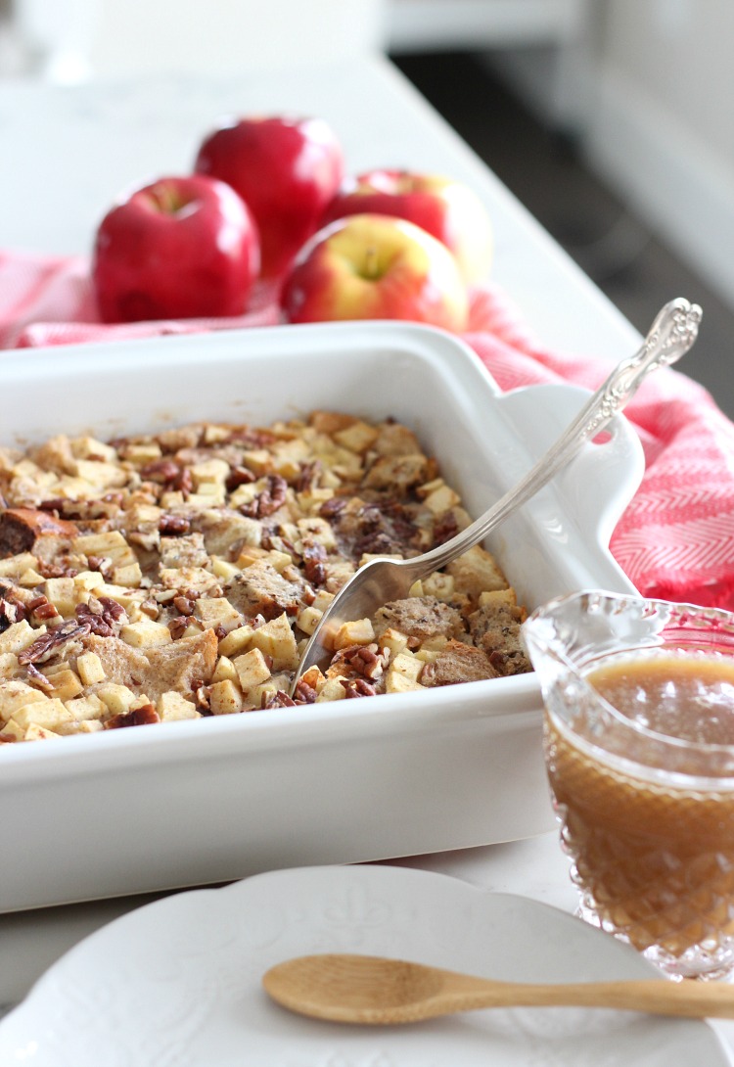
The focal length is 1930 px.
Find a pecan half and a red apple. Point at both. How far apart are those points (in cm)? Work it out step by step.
Pecan half: at (52, 641), depth ≈ 66.8 cm
Red apple: at (375, 274), depth ≈ 88.7 cm
Gap in the image plane ≈ 19.2 cm
Depth gap = 88.7 - 66.8 = 21.9 cm
Distance = √(gap in the image plane² + depth gap²) = √(19.2² + 21.9²) = 29.1 cm
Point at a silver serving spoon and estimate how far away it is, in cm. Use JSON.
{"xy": [549, 464], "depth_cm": 68.4}
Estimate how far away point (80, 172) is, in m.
1.127
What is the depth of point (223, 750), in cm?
56.9
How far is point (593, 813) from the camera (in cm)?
56.3
